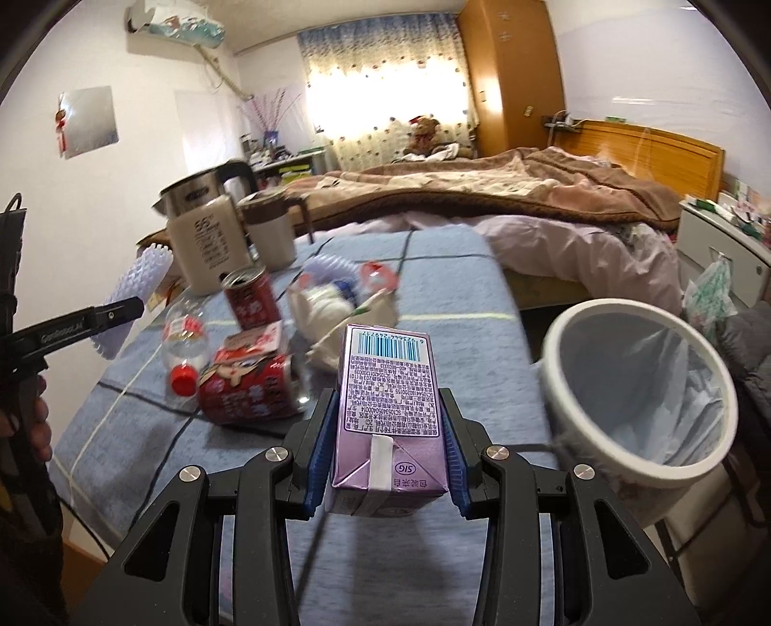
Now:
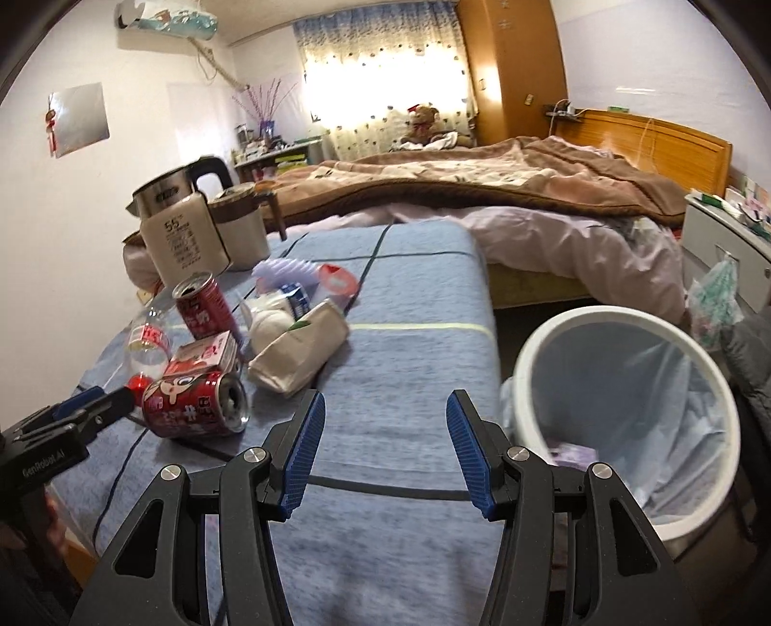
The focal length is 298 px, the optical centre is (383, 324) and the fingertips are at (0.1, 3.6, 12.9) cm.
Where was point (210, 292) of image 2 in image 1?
[263, 283]
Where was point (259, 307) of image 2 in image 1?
[316, 297]
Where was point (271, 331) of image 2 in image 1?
[334, 316]
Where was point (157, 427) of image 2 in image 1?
[211, 413]
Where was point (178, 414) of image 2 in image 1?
[241, 396]
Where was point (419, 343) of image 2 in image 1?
[462, 329]
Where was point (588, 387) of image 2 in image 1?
[601, 370]
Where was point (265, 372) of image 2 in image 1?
[329, 354]
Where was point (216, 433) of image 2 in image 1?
[279, 414]
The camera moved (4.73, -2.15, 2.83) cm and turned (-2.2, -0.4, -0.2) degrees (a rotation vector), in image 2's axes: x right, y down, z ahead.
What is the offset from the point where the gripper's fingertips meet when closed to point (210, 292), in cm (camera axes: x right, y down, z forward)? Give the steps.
Same point in image 1: (263, 283)
Lens distortion: too large to triangulate
Depth by eye ≈ 24.5 cm
Right of the camera ≈ -16.3 cm
Down from the camera ≈ -3.0 cm
From the fingertips = (right, down, depth) - fingertips = (-16.3, -3.0, 24.5) - (0.1, 3.6, 12.9) = (-16.4, -6.6, 11.6) cm
Between the fingers? no
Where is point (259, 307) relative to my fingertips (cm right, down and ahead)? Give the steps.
Same point in image 1: (316, 297)
Lens distortion: too large to triangulate
Depth by eye ≈ 25.2 cm
Right of the camera ≈ -11.2 cm
Down from the camera ≈ -1.5 cm
From the fingertips = (right, down, depth) - fingertips = (-11.2, -1.5, 25.2) - (0.1, 3.6, 12.9) = (-11.3, -5.1, 12.3) cm
Between the fingers? no
